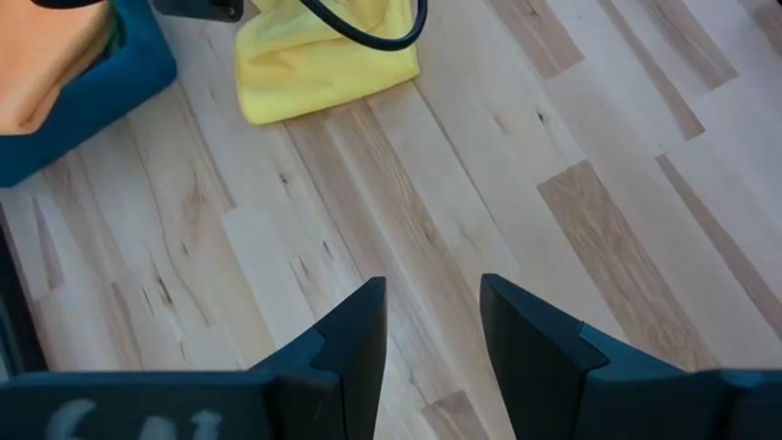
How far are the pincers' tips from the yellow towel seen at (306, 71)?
299 mm

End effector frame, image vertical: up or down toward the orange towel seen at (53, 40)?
up

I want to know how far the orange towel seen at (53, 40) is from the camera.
345 mm

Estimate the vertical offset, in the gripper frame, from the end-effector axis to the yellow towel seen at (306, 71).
63 mm up

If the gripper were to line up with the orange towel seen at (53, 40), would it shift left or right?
left

